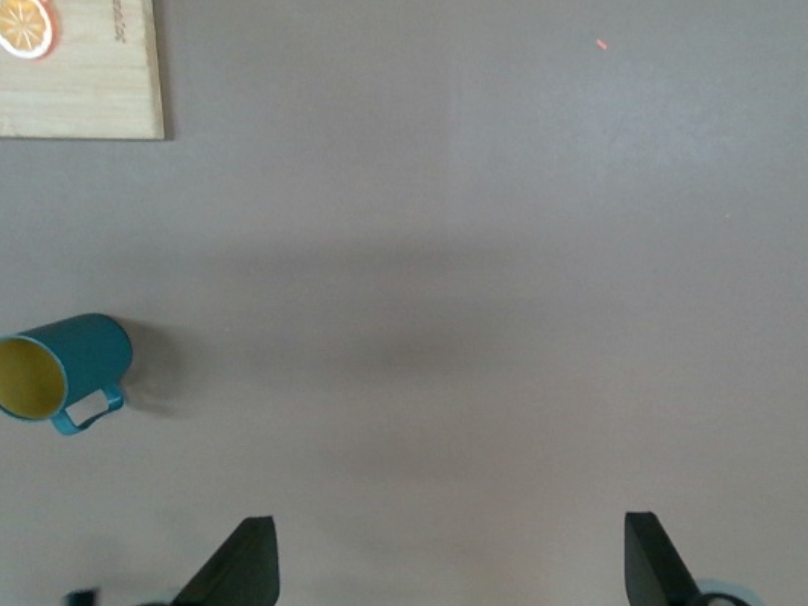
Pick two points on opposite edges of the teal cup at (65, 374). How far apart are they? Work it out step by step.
Physical size ≈ 11.3 cm
Opposite edges: (65, 319), (65, 434)
Size in pixels = 434 - 319 = 115 px
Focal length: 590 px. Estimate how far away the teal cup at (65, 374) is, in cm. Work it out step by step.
Depth = focal length × physical size / size in pixels = 590 × 11.3 / 115 = 58.0 cm
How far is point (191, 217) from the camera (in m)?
0.583
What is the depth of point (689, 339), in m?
0.583
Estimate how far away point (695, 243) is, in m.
0.562
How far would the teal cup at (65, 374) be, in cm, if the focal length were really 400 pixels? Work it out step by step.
Depth = focal length × physical size / size in pixels = 400 × 11.3 / 115 = 39.3 cm
